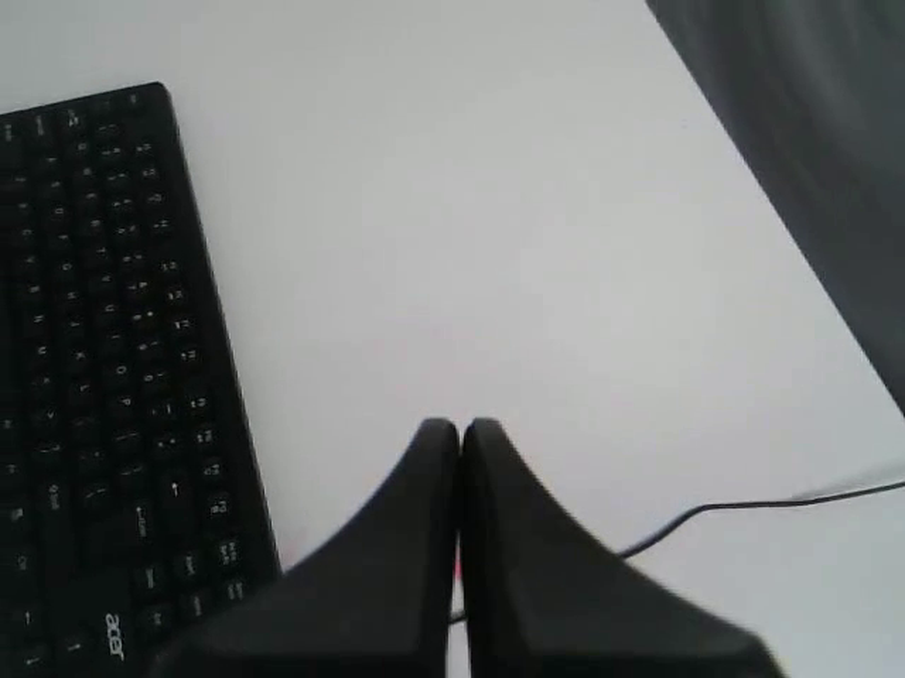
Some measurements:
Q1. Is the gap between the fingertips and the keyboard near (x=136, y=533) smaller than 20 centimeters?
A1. No

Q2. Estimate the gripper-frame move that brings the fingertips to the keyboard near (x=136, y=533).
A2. 15.6 centimeters to the left; 15.2 centimeters down; 19.0 centimeters forward

